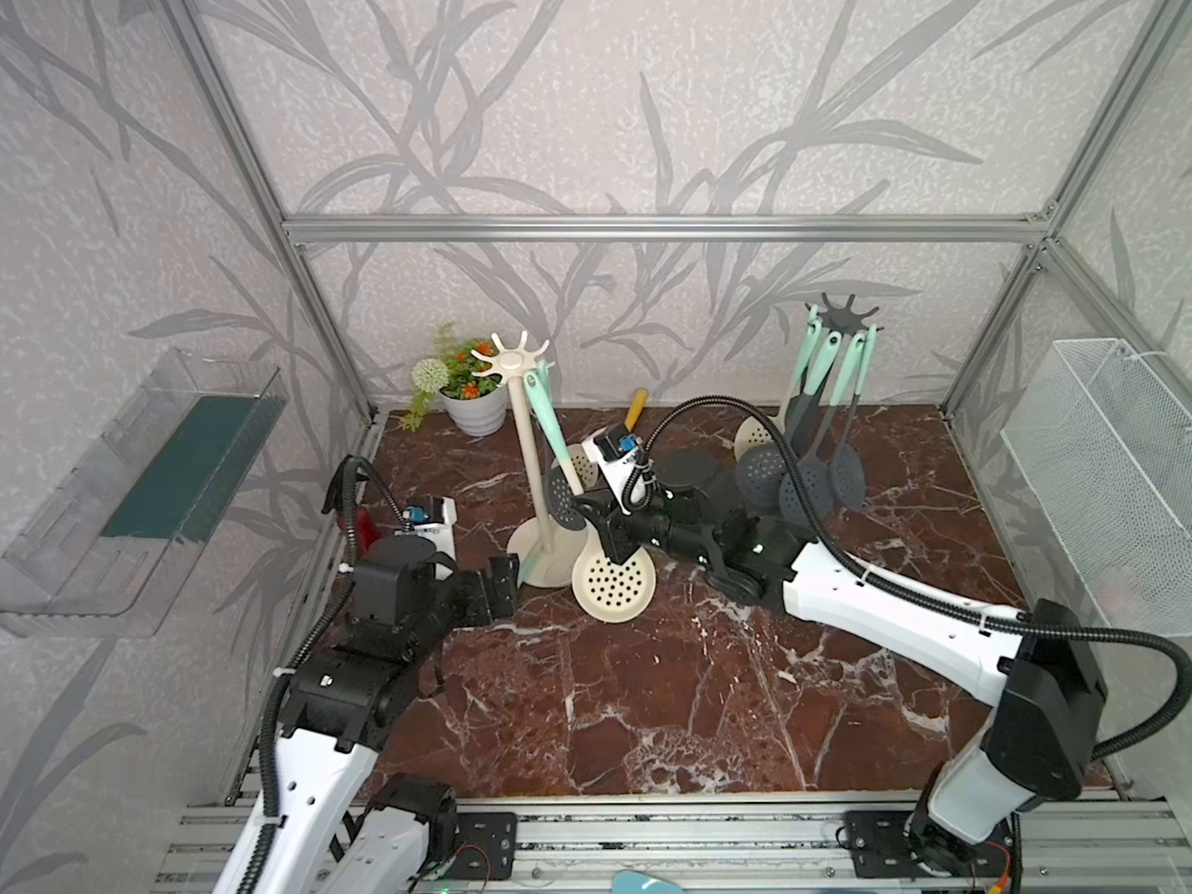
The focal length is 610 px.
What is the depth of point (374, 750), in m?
0.49
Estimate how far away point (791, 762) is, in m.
0.81
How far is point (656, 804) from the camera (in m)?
0.79
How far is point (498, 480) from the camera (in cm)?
111.3
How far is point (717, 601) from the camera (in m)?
0.97
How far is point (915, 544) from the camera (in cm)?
103.3
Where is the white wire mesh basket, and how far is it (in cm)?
(1167, 523), 63.0 cm
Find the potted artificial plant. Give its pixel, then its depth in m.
(474, 404), 1.090 m
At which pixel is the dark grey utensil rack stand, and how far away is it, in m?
(854, 321), 0.775 m
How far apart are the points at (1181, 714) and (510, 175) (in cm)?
96.8
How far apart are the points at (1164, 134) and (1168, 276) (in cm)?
18.2
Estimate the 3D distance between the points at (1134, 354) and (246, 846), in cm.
105.2
